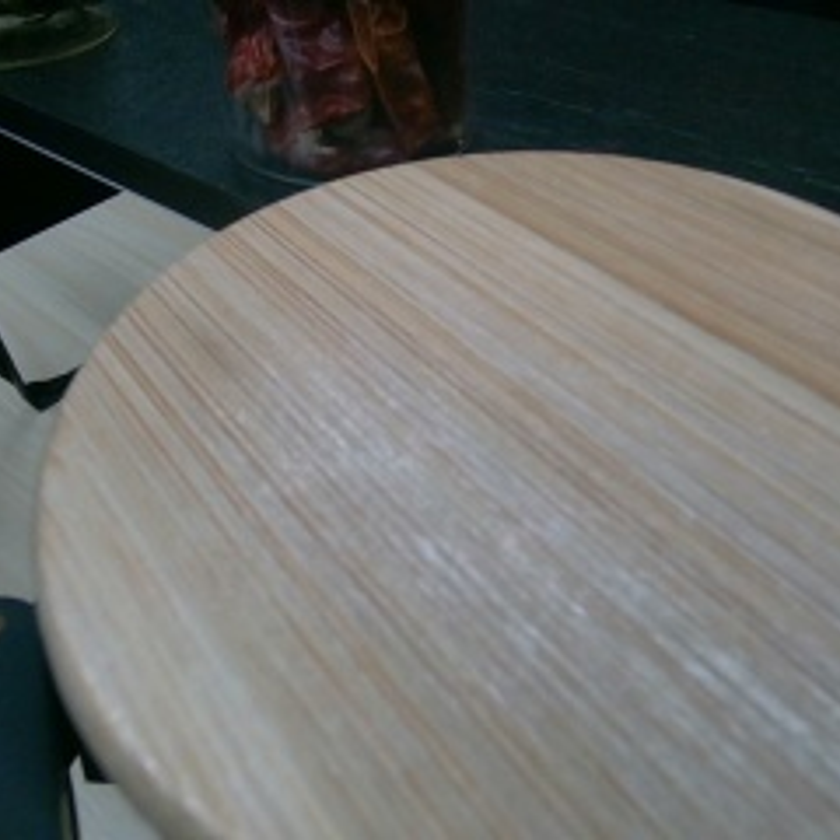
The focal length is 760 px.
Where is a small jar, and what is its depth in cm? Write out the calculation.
Pixel: (344, 75)
Edge pixels: (229, 91), (463, 91)
Size in the image = 463 - 229 = 234 px
Physical size ≈ 5.5 cm
Depth = focal length * physical size / size in the image = 760 * 5.5 / 234 = 17.9 cm
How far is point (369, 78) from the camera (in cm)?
16.6
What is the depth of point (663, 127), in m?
0.20
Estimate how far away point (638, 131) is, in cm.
19.9
